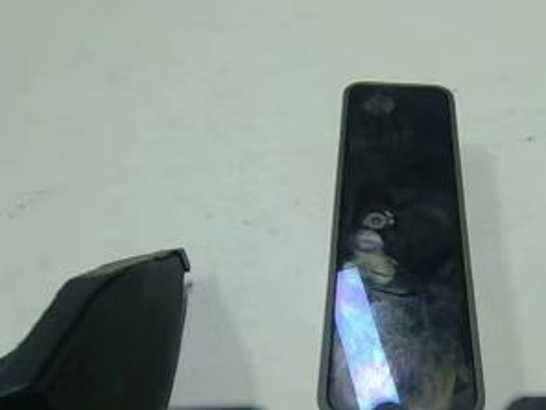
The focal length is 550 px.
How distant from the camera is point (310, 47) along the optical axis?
0.220m

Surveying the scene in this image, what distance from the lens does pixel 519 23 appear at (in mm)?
217

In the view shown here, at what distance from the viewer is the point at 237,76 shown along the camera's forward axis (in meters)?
0.212

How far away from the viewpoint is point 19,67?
22.6 centimetres

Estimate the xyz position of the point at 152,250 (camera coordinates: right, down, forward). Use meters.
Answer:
(-0.033, 0.013, 0.166)

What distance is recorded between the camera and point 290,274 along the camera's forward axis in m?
0.154

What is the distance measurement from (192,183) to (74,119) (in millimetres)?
51

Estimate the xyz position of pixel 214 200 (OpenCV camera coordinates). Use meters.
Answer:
(-0.017, -0.001, 0.175)

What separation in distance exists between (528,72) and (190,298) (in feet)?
0.476

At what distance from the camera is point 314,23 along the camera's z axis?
0.751 ft

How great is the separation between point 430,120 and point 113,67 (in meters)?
0.129

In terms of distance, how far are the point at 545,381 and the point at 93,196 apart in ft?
0.459

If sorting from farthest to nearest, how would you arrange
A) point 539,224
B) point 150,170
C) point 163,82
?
point 163,82 → point 150,170 → point 539,224

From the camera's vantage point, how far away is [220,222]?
16.9 centimetres

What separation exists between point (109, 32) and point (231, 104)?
0.209ft

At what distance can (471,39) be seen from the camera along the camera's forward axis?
214 millimetres

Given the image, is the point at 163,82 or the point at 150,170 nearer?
the point at 150,170

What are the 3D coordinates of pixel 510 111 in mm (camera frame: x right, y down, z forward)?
(82, -34, 185)

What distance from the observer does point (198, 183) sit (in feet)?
0.590

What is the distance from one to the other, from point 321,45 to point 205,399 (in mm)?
141

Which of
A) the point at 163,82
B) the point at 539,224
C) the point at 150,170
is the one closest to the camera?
the point at 539,224

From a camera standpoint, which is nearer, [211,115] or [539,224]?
[539,224]
